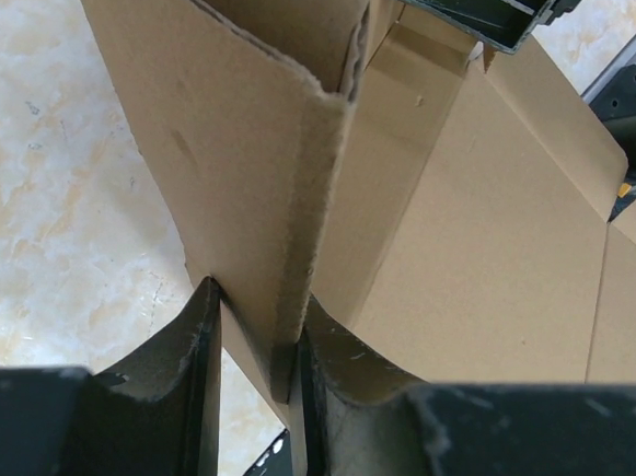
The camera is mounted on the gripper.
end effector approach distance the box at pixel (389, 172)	104 millimeters
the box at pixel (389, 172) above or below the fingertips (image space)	Above
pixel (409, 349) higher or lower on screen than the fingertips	Lower
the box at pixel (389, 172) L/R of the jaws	Right
